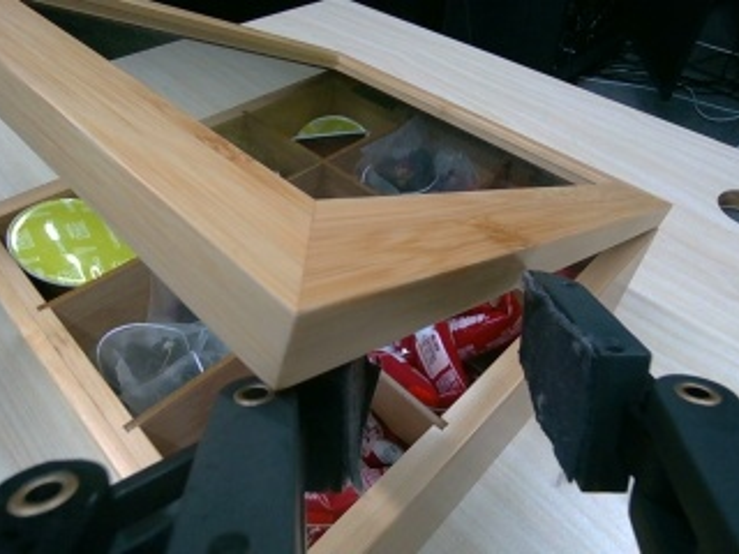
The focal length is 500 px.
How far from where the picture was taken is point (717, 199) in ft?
1.200

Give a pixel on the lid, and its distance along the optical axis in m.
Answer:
[262, 243], 0.068 m

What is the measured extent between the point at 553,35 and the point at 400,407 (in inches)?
68.59

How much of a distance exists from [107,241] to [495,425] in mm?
193

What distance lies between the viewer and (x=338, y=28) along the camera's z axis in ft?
1.919

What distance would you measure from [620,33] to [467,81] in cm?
177.7

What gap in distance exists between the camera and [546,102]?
0.467m

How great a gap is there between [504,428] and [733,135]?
1.917 metres

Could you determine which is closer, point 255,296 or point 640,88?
point 255,296

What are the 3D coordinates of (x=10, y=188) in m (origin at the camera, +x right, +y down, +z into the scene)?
(-0.254, -0.063, 0.370)

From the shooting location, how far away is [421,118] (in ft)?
0.963

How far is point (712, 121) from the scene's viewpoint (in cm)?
167.4

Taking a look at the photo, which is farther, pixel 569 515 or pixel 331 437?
pixel 569 515

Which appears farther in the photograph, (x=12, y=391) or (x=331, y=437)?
(x=12, y=391)

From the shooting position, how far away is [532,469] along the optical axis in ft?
0.736

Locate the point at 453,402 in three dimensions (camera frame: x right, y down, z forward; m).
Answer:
(0.029, 0.043, 0.169)

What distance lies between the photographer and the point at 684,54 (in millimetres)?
1448

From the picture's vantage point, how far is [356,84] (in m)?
0.320
